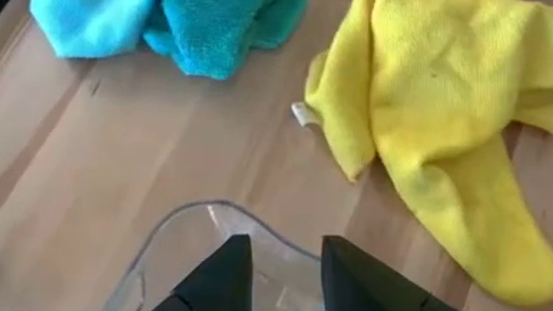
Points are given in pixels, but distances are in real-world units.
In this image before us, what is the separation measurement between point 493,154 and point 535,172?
0.033 m

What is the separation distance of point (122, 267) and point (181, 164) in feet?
0.268

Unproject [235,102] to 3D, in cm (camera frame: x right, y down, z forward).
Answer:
(-3.1, -3.9, 34.8)

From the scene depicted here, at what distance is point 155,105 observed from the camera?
13.60 inches

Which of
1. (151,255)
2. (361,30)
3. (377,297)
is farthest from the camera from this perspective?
(361,30)

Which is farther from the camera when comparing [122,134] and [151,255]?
[122,134]

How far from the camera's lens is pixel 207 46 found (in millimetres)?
318

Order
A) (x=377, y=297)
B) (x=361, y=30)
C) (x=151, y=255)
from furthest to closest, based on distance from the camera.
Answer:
(x=361, y=30) > (x=151, y=255) > (x=377, y=297)

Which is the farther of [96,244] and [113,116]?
[113,116]

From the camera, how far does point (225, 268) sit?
0.083 meters

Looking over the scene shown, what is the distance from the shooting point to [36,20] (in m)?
0.348

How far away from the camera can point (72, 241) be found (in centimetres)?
30.7

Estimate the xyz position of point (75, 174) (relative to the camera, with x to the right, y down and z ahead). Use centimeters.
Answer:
(-14.4, 1.3, 32.4)

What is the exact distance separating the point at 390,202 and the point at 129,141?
19.1 centimetres

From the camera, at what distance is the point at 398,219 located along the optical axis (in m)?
0.321

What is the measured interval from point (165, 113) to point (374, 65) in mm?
155

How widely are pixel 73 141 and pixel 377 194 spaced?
0.728 ft

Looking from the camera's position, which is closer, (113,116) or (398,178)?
(398,178)

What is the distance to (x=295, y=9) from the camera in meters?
0.366

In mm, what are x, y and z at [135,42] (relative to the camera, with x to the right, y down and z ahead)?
(-102, -81, 332)

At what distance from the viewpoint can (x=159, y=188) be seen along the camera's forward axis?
32.3 cm

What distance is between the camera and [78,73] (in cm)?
35.2

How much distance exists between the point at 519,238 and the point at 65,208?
0.308 metres
